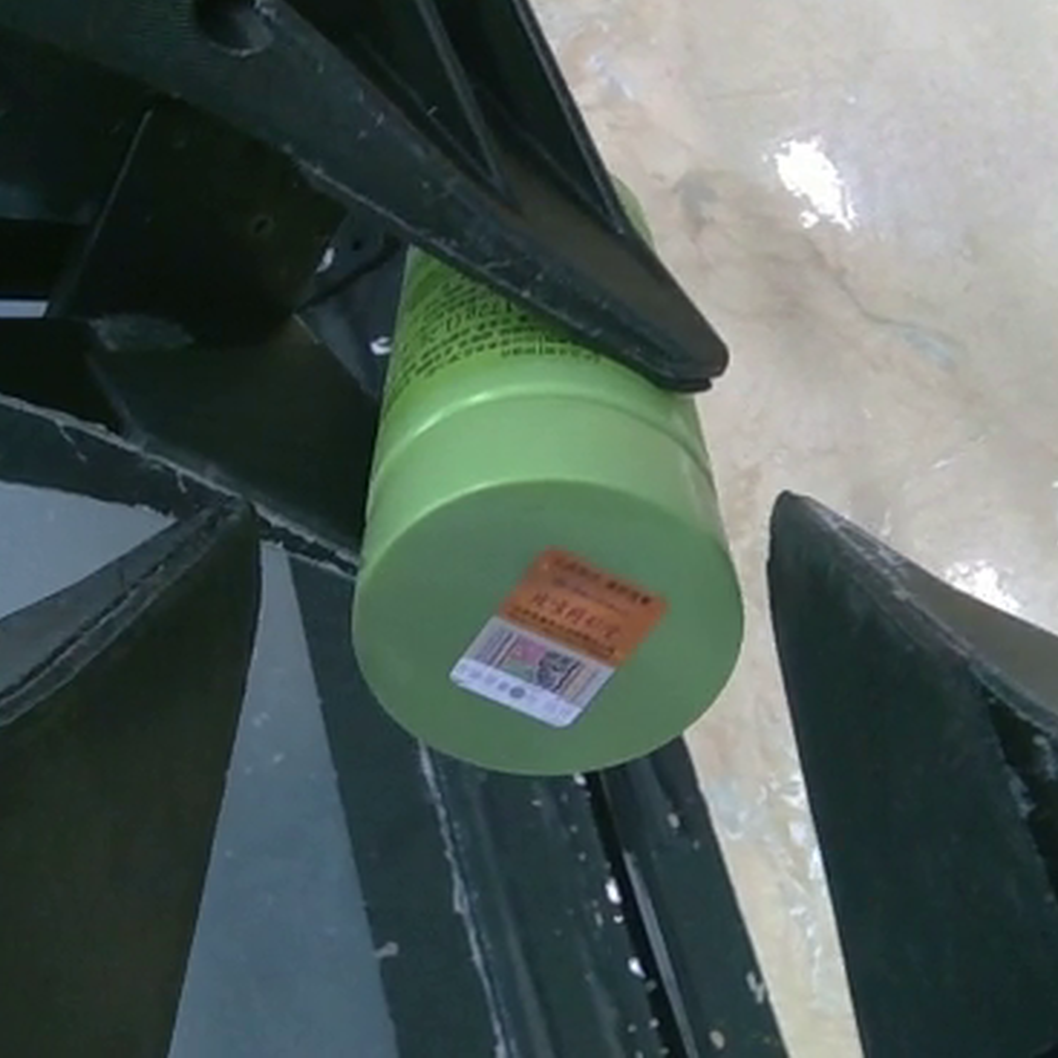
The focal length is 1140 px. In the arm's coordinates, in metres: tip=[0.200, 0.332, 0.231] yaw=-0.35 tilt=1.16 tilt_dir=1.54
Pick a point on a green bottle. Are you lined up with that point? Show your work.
Green bottle: at (546, 612)
Going straight down, the gripper lands at: (510, 520)
Gap right in the picture ≈ 0.007 m
Gap up in the picture ≈ -0.011 m
Picture right, in the arm's axes = (cos(yaw), sin(yaw)) = (cos(-0.35), sin(-0.35)) = (0.939, -0.343)
Picture up, in the arm's axes = (-sin(yaw), cos(yaw)) = (0.343, 0.939)
Move = gap right × picture right + gap up × picture up = 0.007 × (0.939, -0.343) + (-0.011) × (0.343, 0.939) = (0.003, -0.013) m
Target = tip + move = (0.200, 0.332) + (0.003, -0.013) = (0.203, 0.319) m
Length of the move = √(0.003² + (-0.013)²) = 0.013 m
Lined up (within 0.02 m)? 0.013 < 0.02, so yes
